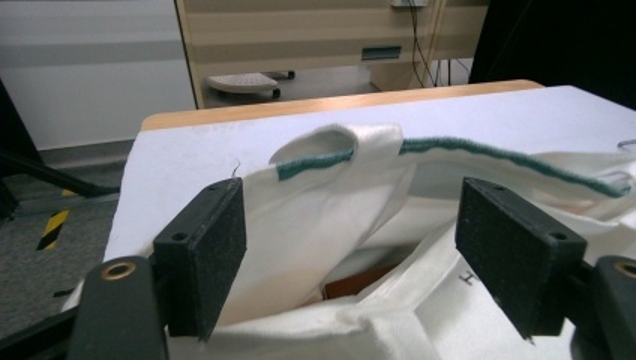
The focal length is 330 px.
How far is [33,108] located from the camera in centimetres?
122.2

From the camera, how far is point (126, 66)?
1246mm

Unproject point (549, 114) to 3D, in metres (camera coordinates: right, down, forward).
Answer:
(0.380, -0.107, 0.530)

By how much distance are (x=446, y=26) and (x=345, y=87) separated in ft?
2.41

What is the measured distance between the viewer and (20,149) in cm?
109.8

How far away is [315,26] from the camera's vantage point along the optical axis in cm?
140.7

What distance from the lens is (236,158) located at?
402mm

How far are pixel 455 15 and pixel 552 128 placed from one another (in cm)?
130.4

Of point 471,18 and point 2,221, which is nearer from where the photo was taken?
point 2,221

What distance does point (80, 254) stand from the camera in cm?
105.7

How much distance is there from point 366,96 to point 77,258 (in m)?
1.05

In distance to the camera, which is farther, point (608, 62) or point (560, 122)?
point (608, 62)

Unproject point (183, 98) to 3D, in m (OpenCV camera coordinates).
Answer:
(-0.575, -0.350, 1.387)

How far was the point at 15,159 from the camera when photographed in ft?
3.57

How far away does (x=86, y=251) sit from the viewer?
3.507 feet

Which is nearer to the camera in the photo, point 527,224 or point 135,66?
point 527,224

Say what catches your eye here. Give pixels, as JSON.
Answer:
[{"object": "green-trimmed hem", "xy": [317, 164]}]

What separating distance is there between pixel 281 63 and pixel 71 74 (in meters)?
0.81
